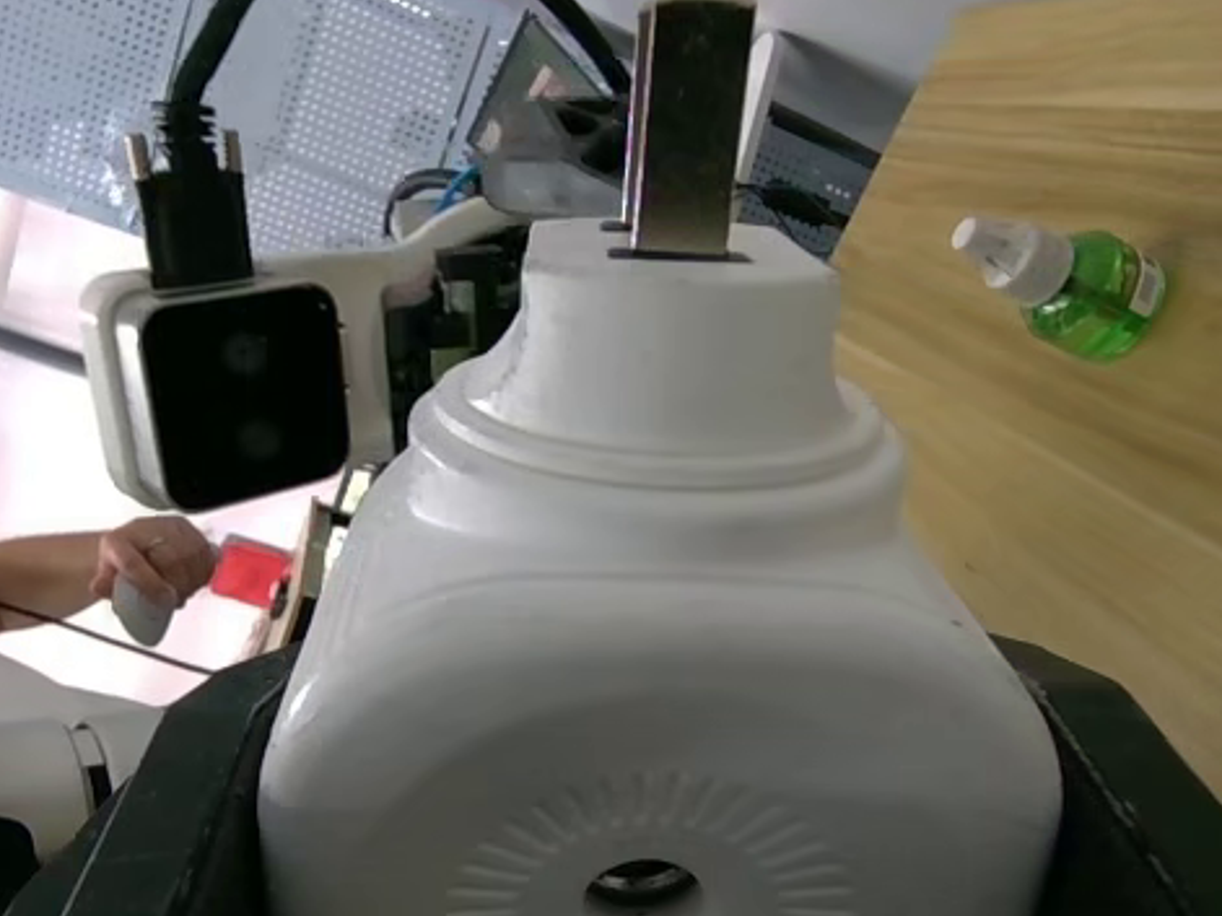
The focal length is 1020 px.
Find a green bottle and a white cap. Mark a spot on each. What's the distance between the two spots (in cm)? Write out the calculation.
Green bottle: pixel (1085, 291), depth ≈ 39.5 cm
White cap: pixel (1023, 260), depth ≈ 39.6 cm
Difference in the image plane ≈ 2.7 cm
Depth difference = 39.6 − 39.5 = 0.1 cm
Total distance = √(difference in the image plane² + depth difference²) = √(2.7² + 0.1²) = 2.7 cm
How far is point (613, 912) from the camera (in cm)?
7.6
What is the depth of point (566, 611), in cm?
6.3
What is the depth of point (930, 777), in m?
0.066
